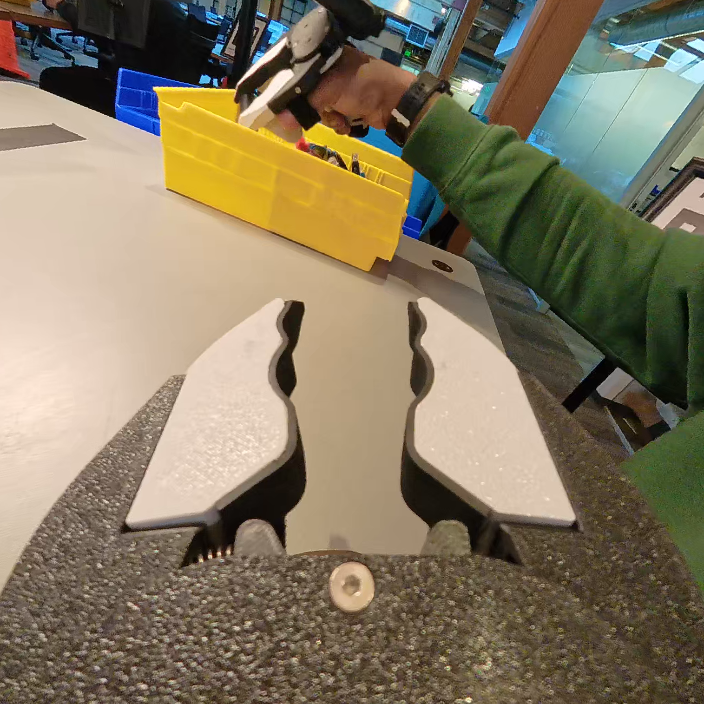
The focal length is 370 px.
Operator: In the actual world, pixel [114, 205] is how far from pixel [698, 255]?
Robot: Around 0.574 m.
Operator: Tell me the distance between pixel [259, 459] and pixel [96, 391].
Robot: Around 0.188 m.
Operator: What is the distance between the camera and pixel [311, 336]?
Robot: Around 0.319 m.
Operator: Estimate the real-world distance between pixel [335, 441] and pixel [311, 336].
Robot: Around 0.106 m.
